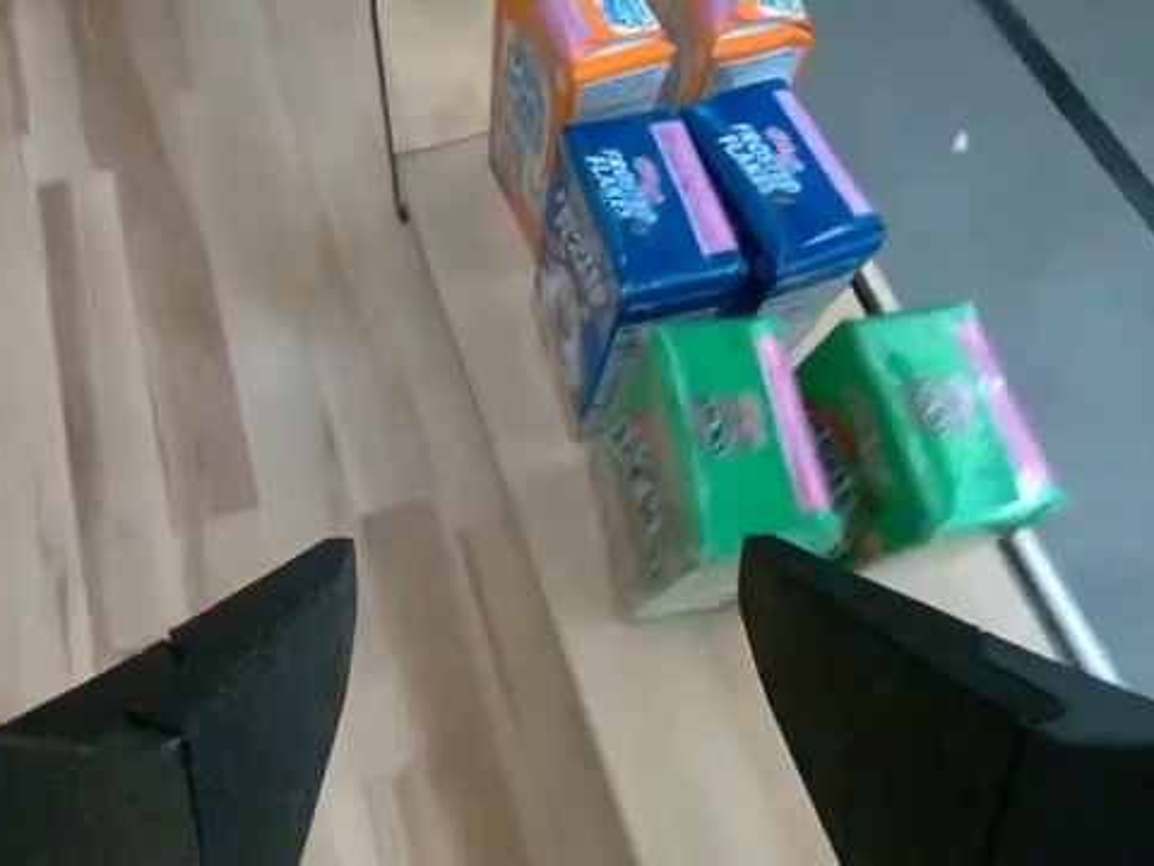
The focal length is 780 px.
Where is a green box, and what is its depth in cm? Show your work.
Location: (926, 443)
Opposite edges: (901, 314), (952, 536)
Apparent size = √((952 − 901)² + (536 − 314)²) = 228 px
Real size ≈ 6.9 cm
Distance = focal length × real size ÷ apparent size = 780 × 6.9 ÷ 228 = 23.6 cm
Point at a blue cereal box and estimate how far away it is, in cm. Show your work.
Location: (813, 229)
Opposite edges: (752, 87), (832, 299)
Apparent size = √((832 − 752)² + (299 − 87)²) = 227 px
Real size ≈ 7.8 cm
Distance = focal length × real size ÷ apparent size = 780 × 7.8 ÷ 227 = 26.8 cm
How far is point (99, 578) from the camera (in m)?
0.374
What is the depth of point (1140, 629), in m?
1.229
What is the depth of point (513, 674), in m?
0.362
